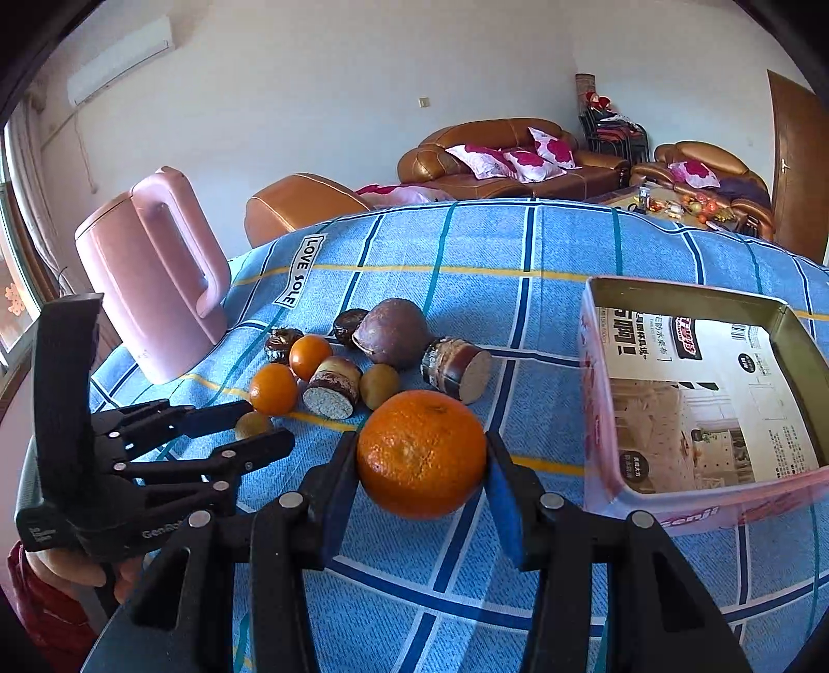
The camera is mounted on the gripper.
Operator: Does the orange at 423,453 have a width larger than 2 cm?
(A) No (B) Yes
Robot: (B)
